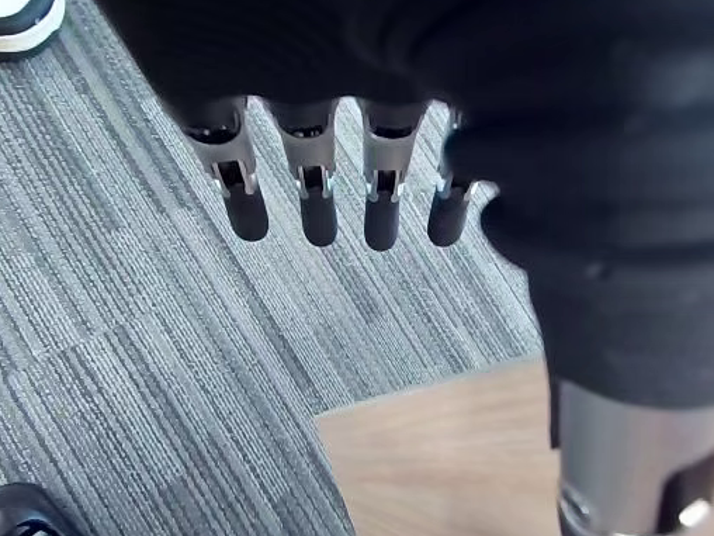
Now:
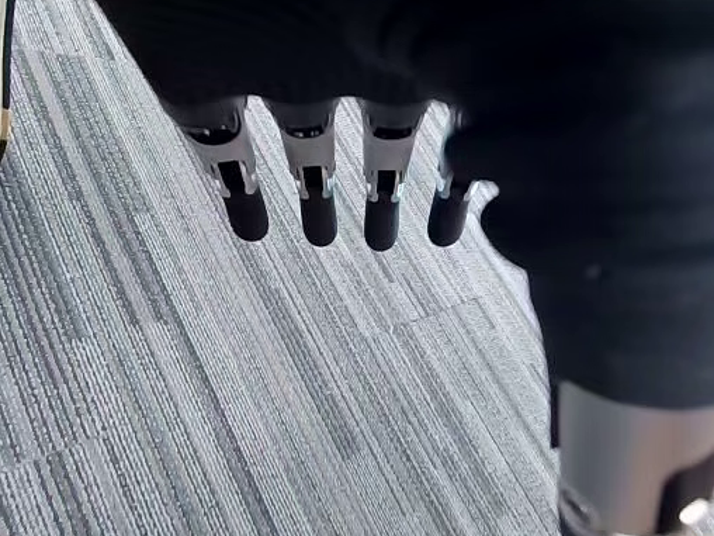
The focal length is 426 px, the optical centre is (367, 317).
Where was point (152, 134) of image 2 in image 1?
hidden
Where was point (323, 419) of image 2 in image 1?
[348, 289]
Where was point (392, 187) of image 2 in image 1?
on the gripper
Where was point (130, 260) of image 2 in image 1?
[145, 152]
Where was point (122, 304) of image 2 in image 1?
[147, 194]
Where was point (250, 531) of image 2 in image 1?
[290, 382]
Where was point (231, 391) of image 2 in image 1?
[258, 268]
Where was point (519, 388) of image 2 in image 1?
hidden
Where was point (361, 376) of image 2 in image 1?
hidden
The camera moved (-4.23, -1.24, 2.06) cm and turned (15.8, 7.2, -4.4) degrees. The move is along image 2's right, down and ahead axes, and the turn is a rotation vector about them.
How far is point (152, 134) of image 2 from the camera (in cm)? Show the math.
Same point in image 1: hidden, so can't triangulate
Depth ≈ 53.2 cm
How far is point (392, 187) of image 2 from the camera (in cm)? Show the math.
Same point in image 1: it moves with the camera, so can't triangulate
Depth ≈ 16.3 cm
